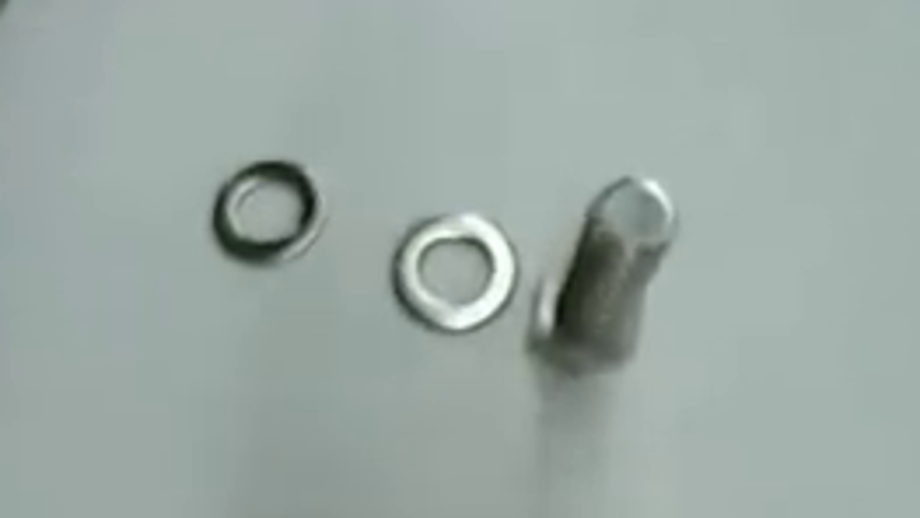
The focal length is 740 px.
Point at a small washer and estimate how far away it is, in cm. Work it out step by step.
Pixel: (442, 313)
Endpoints: (397, 273), (515, 273)
Apparent size = 515 - 397 = 118 px
Real size: about 3.4 cm
Distance = focal length * real size / apparent size = 740 * 3.4 / 118 = 21.3 cm
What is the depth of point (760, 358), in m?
0.216
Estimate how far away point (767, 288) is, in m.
0.224
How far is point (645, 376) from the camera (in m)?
0.210
